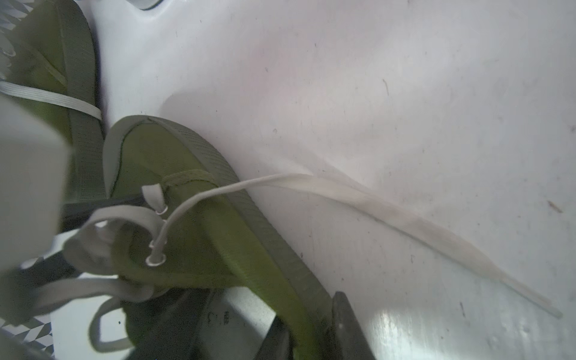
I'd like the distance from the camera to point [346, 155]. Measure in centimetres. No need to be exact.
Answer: 11 cm
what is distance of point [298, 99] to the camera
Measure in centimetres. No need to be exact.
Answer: 13 cm
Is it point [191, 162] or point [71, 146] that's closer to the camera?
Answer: point [191, 162]
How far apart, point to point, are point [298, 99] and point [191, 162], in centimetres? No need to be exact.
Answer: 8 cm
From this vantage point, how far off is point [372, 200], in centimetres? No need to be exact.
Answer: 11 cm
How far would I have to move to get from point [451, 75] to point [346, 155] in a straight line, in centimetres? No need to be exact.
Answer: 6 cm
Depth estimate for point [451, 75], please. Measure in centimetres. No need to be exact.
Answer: 9 cm
